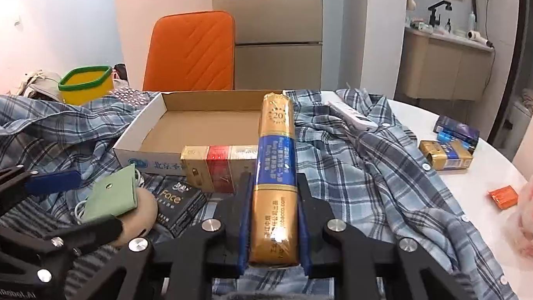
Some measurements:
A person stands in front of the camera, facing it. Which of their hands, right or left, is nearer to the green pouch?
right

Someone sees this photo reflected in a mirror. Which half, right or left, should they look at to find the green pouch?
right

